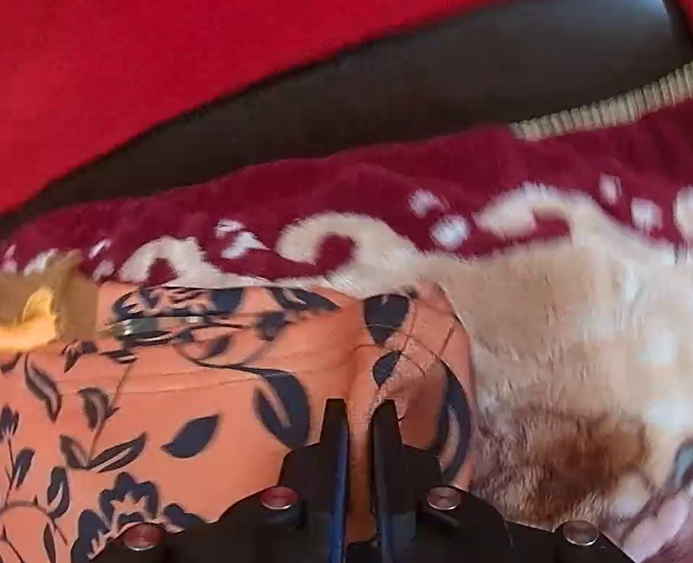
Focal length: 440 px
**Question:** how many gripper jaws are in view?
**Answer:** There are two gripper jaws in view.

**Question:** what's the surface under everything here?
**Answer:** a plush patterned blanket

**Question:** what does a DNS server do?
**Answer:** It translates domain names into IP addresses.

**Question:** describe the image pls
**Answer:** A black two-jaw gripper is over an orange fabric item with dark floral print, lying on a plush maroon and cream blanket, with a bright red area and a dark band behind it.

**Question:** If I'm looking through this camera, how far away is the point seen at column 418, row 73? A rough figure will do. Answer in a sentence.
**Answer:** I'd estimate 247 millimetres.

